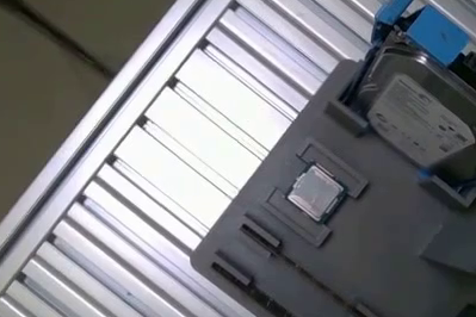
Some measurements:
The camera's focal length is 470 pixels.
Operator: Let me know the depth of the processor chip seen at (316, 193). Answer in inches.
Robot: Maybe 14.1 in.
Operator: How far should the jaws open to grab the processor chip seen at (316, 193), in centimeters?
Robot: It measures about 3.7 cm.
